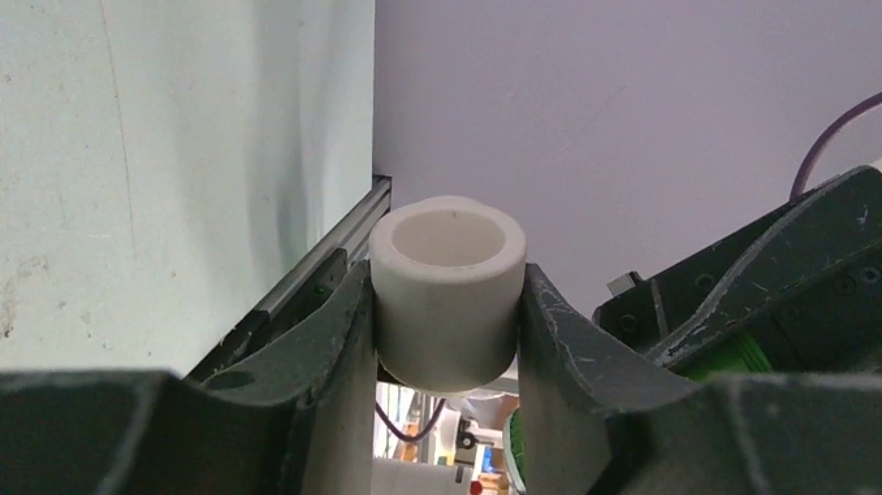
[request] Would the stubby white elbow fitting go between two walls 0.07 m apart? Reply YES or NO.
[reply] YES
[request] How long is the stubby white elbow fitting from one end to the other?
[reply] about 0.04 m
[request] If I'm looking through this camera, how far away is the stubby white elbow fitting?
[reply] about 0.13 m
